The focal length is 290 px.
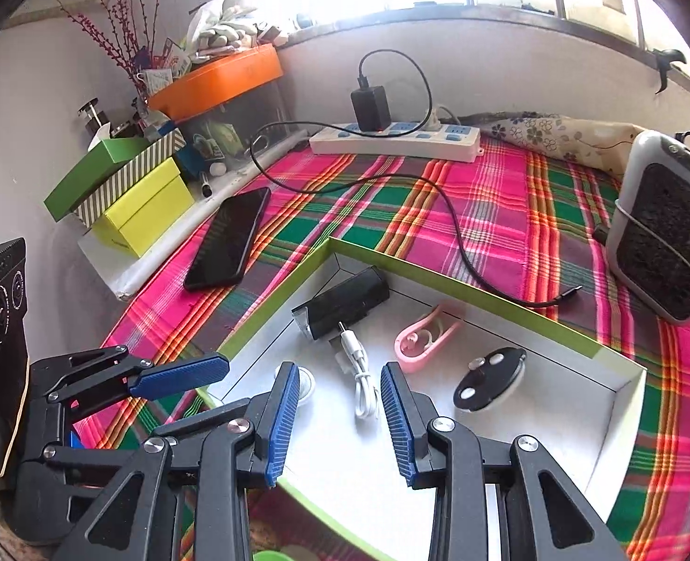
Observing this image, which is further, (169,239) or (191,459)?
(169,239)

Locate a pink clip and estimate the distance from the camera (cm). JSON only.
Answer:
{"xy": [421, 340], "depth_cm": 16.5}

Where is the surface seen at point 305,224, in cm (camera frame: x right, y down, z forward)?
(-4.2, -6.0, 30.1)

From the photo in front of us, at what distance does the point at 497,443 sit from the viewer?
0.07 m

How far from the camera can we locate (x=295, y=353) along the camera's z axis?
7.69 inches

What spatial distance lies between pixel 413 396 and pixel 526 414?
9.5cm

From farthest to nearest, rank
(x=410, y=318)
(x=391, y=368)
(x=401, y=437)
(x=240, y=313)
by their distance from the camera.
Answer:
(x=240, y=313)
(x=410, y=318)
(x=391, y=368)
(x=401, y=437)

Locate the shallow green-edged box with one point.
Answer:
(456, 277)

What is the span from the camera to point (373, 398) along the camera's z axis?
155 millimetres

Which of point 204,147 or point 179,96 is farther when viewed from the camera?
point 204,147

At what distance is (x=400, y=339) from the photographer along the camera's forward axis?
16.4 centimetres

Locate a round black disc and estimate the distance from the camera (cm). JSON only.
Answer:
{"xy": [488, 380], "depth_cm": 13.0}

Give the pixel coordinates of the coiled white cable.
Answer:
(360, 378)

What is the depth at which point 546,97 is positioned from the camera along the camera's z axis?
0.914 feet

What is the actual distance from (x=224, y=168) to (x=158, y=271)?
0.26 metres

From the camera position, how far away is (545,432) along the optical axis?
0.12 meters

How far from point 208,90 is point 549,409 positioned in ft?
1.84

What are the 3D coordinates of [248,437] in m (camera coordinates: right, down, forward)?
(-0.028, 0.045, 0.071)

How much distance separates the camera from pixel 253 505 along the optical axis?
12.8cm

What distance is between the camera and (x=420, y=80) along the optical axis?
0.37m

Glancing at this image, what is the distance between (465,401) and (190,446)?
127 mm
